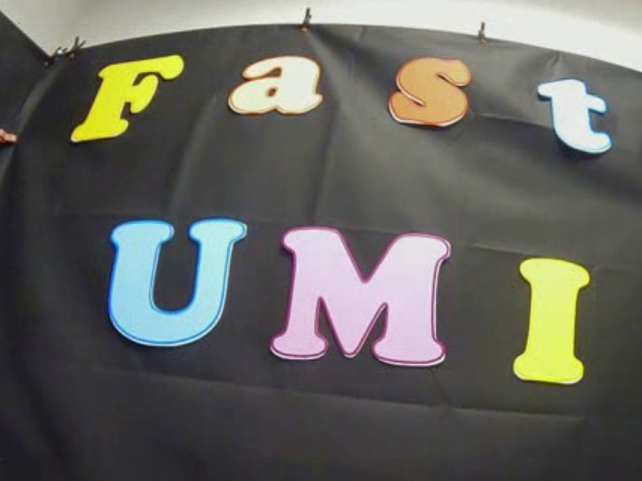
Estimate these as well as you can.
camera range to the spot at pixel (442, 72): 117.0 centimeters
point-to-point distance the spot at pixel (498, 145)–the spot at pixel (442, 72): 28.3 centimeters
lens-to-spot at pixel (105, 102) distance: 123.0 centimeters
